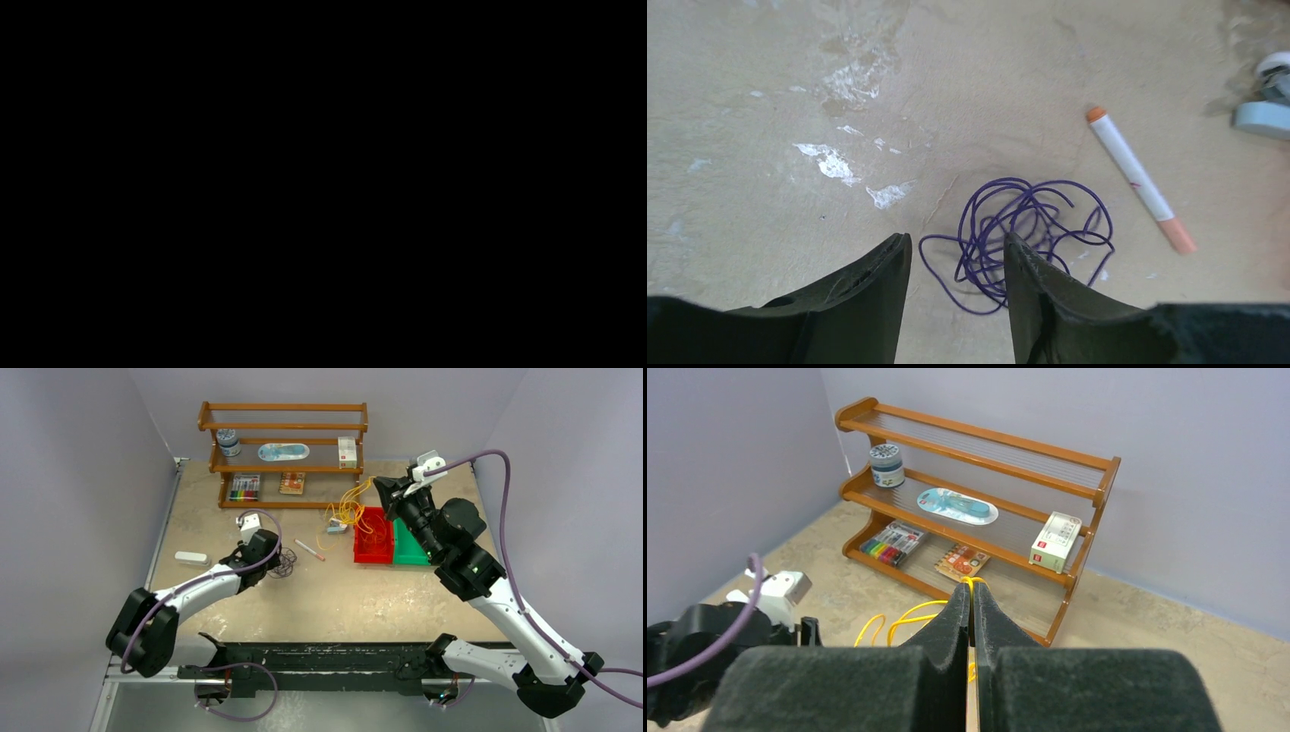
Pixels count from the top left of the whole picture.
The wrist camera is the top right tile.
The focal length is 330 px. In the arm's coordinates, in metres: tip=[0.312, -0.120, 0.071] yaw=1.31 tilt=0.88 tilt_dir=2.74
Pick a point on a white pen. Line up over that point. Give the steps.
White pen: pixel (1135, 178)
Where the gripper would land: (944, 227)
Offset right in the image ≈ 0.129 m
Offset up in the image ≈ 0.032 m
Image right, in the arm's axes = (cos(yaw), sin(yaw)) = (cos(1.31), sin(1.31)) = (0.258, 0.966)
Image up, in the arm's axes = (-sin(yaw), cos(yaw)) = (-0.966, 0.258)
Move = offset right × image right + offset up × image up = 0.129 × (0.258, 0.966) + 0.032 × (-0.966, 0.258) = (0.002, 0.133) m
Target = tip + move = (0.312, -0.120) + (0.002, 0.133) = (0.314, 0.013) m
Distance to move = √(0.002² + 0.133²) = 0.133 m
Lined up before moving (within 0.02 m)? 0.133 ≥ 0.02, so no
